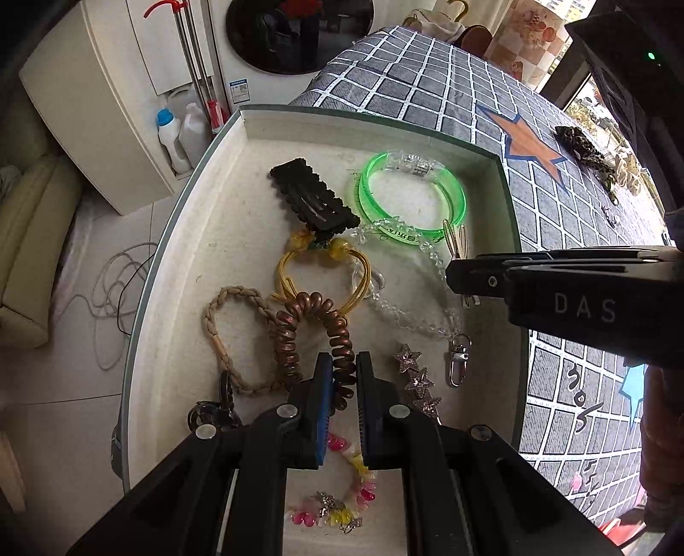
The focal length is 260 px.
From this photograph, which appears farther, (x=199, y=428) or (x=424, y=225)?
(x=424, y=225)

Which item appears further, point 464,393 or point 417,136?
point 417,136

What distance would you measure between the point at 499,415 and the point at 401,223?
131 mm

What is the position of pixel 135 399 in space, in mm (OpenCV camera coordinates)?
(-113, 58, 100)

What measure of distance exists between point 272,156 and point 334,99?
102 mm

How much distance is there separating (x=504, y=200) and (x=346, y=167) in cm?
12.0

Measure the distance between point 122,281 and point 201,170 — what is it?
875 millimetres

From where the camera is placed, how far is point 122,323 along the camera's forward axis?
2.102 feet

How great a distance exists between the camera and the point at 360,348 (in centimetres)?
14.3

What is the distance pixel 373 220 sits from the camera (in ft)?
0.527

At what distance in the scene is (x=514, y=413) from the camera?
114 mm

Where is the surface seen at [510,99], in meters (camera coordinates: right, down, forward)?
(0.276, -0.322, 0.284)

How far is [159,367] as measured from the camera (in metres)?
0.125

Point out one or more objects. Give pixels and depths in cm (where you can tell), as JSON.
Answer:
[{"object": "tray", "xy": [506, 200], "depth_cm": 15.5}, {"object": "brown spiral hair tie", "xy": [311, 334]}]

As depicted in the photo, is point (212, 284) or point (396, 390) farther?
point (212, 284)

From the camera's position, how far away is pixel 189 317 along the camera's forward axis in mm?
140

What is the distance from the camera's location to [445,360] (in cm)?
14.6

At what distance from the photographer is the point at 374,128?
0.170m
